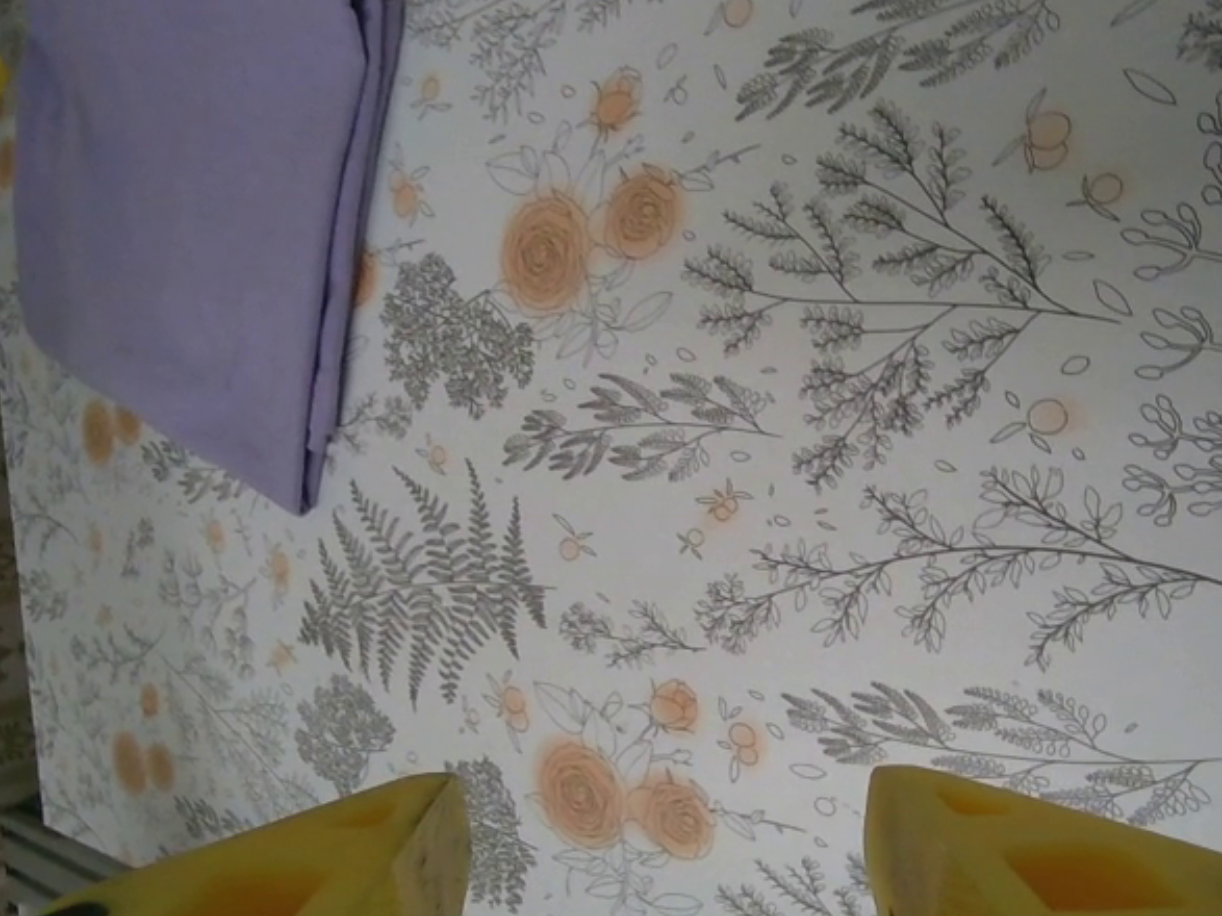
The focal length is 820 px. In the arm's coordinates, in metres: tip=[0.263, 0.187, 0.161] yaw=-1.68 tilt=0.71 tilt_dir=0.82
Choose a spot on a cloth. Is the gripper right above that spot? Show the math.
Cloth: pixel (200, 134)
Going straight down, the gripper lands at: (976, 608)
Error right in the picture ≈ -0.356 m
Error up in the picture ≈ 0.206 m
Picture right, in the arm's axes = (cos(yaw), sin(yaw)) = (cos(-1.68), sin(-1.68)) = (-0.109, -0.994)
Picture up, in the arm's axes = (-sin(yaw), cos(yaw)) = (0.994, -0.109)
Move = error right × picture right + error up × picture up = -0.356 × (-0.109, -0.994) + 0.206 × (0.994, -0.109) = (0.244, 0.331) m
Goal = tip + move = (0.263, 0.187) + (0.244, 0.331) = (0.507, 0.518) m
Distance to move = √(0.244² + 0.331²) = 0.411 m
Lined up (within 0.02 m)? 0.411 ≥ 0.02, so no
